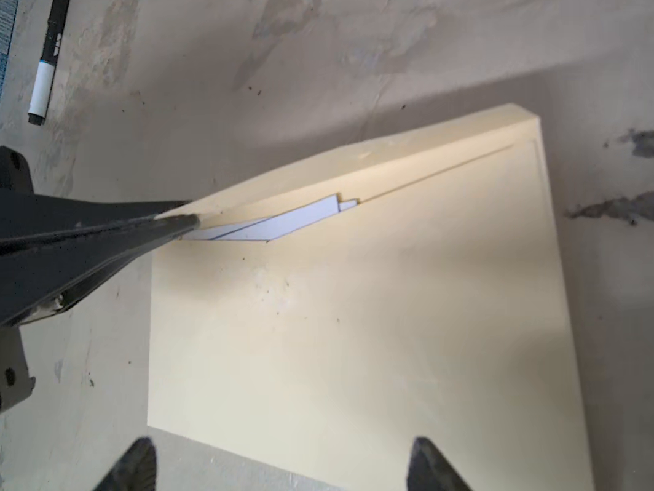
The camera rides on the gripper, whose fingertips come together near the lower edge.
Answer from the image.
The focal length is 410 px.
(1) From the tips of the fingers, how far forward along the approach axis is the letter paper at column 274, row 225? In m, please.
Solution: 0.114
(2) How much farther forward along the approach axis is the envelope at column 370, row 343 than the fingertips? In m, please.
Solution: 0.062
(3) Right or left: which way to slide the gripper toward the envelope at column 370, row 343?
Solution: right
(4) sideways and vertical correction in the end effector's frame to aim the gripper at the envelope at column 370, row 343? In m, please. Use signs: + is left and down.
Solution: (-0.033, 0.020)
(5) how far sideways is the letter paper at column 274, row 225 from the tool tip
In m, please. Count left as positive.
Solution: 0.005
